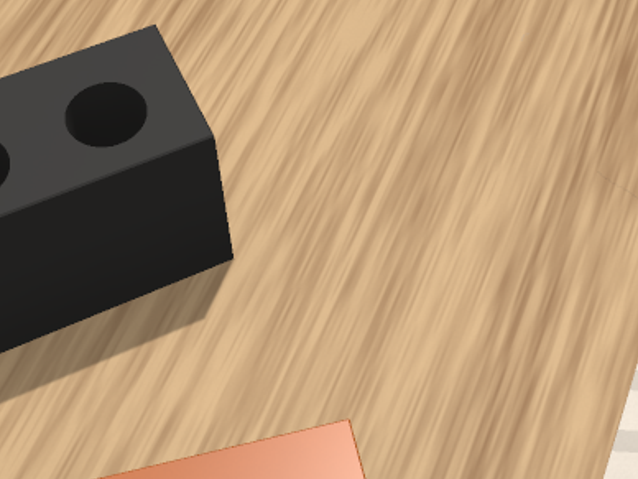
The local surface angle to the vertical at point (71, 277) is 0 deg.
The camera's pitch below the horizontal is 58 deg.
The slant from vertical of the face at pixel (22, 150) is 90 deg.
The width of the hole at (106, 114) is 2cm.
